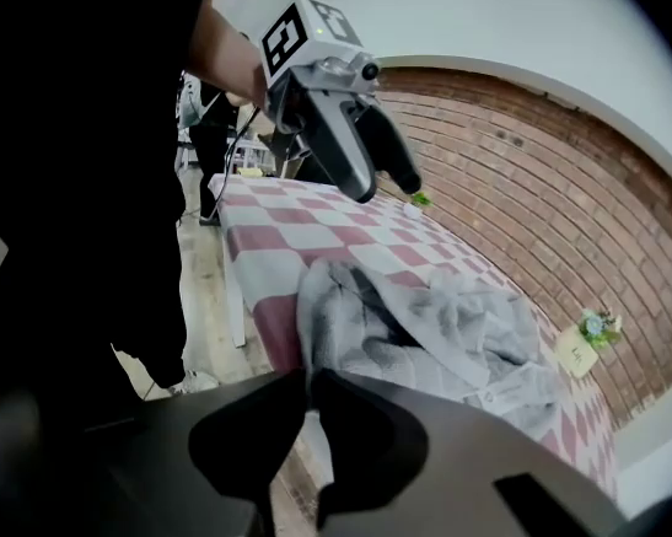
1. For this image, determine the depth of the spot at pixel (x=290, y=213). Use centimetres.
Approx. 32.2 centimetres
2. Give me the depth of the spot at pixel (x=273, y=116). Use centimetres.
Approx. 14.1 centimetres
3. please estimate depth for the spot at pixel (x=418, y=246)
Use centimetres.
Approx. 40.9 centimetres
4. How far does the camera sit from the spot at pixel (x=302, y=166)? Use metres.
Approx. 1.142 metres
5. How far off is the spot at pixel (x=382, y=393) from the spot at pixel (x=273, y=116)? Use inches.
Approx. 8.8 inches
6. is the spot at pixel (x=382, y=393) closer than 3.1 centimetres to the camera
No
